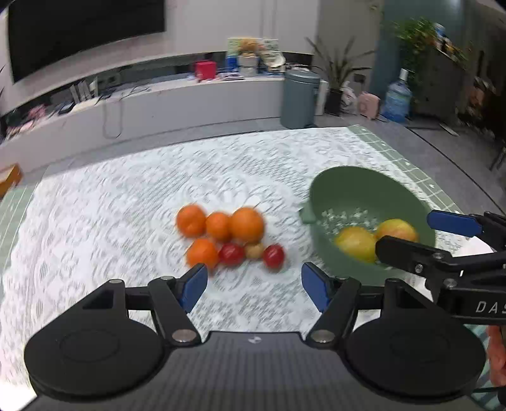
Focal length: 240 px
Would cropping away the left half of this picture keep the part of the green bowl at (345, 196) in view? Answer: yes
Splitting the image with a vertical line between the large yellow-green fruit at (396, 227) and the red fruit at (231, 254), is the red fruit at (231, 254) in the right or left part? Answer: left
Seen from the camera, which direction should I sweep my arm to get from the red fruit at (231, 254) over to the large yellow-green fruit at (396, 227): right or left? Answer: right
